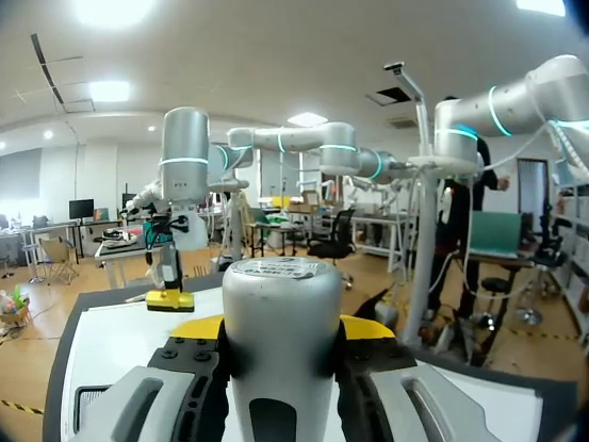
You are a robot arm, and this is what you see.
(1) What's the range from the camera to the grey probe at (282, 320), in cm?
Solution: 7.0 cm
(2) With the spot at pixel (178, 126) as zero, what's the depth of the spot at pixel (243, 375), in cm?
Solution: -28.5 cm
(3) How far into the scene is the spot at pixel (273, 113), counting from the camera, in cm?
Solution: 382.9 cm
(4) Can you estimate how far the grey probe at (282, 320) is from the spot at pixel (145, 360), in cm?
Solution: 42.9 cm
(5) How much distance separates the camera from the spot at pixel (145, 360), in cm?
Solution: 29.7 cm
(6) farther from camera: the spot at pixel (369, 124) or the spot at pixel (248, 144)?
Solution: The spot at pixel (369, 124)
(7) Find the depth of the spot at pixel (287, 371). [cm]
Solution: 7.0 cm
